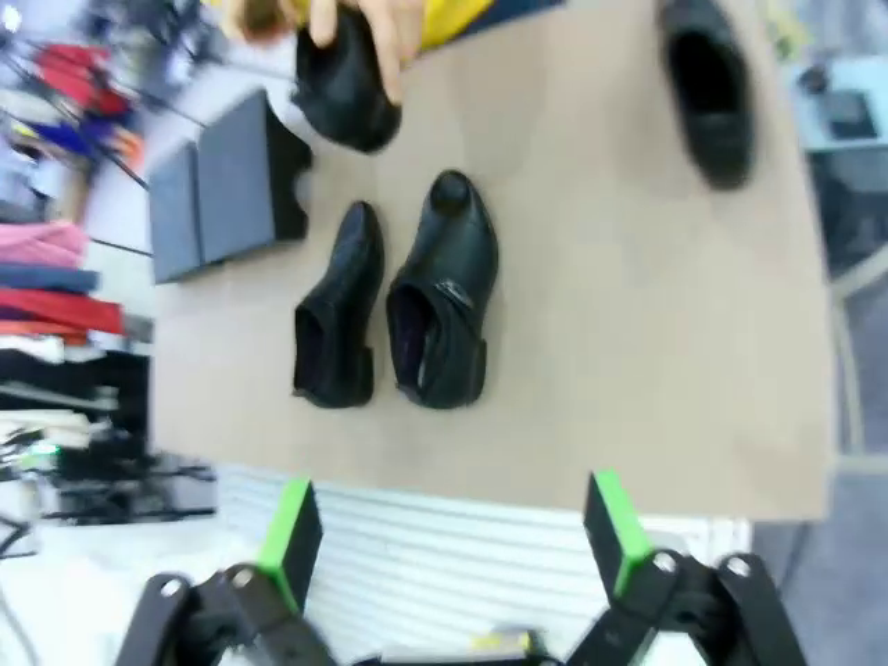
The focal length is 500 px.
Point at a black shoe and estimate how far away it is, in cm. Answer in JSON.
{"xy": [439, 294], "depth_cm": 48.2}
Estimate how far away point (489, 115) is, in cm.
57.4
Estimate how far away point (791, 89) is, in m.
0.71
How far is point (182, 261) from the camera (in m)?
0.85
